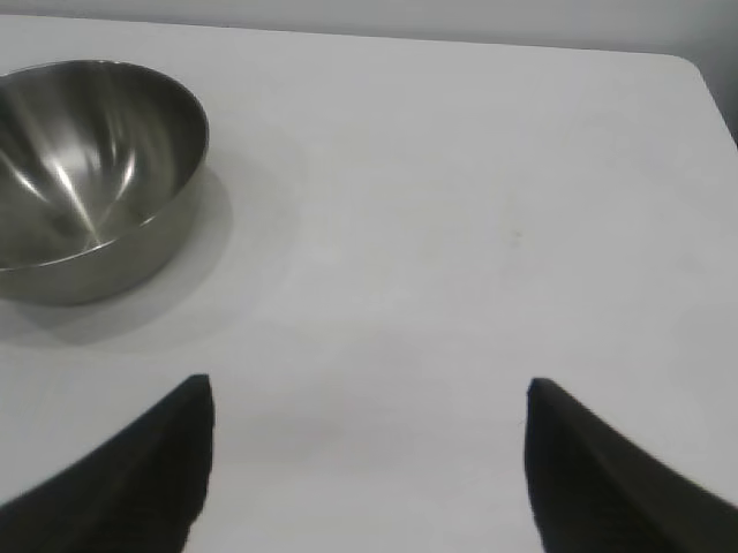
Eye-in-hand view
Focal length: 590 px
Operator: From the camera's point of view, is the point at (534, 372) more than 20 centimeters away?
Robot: yes
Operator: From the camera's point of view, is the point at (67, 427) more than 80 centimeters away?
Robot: no
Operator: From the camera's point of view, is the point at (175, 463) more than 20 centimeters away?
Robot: no
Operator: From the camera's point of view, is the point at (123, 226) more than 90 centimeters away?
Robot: no
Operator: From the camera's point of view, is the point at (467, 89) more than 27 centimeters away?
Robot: yes
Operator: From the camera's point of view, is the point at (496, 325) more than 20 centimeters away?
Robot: yes
